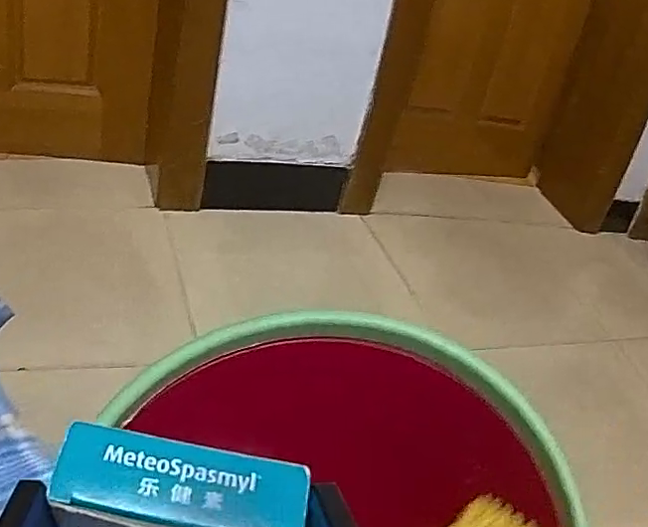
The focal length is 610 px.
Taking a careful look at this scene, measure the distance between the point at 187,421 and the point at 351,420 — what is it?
97 mm

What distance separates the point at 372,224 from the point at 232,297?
1.633 feet

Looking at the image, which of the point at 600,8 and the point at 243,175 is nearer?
the point at 243,175

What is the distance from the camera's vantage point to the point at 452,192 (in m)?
1.835

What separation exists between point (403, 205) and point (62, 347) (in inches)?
40.02

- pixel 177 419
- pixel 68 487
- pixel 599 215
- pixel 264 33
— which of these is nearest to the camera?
pixel 68 487

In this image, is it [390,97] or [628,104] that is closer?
[390,97]

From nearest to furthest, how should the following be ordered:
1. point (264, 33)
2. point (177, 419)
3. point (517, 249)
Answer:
point (177, 419)
point (264, 33)
point (517, 249)

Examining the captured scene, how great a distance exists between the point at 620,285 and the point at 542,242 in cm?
27.8

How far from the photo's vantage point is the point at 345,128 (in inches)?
55.39

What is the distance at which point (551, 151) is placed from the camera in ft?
6.538

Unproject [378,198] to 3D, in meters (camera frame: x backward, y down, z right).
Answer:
(-1.661, -0.177, 0.150)

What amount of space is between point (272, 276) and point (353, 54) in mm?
519

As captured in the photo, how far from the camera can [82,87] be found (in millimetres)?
1355

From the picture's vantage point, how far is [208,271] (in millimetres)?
1223

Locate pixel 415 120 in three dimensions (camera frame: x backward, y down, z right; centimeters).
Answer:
(-174.9, -41.5, 27.8)

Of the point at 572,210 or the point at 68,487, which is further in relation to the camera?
the point at 572,210

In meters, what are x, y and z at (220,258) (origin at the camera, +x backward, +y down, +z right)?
(-1.268, -0.012, -0.216)

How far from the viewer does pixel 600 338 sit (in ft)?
4.695

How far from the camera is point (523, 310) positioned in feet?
4.665

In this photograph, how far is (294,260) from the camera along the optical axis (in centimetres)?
133.2

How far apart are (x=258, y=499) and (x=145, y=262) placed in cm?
115.0

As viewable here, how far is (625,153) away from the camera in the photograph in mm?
1755
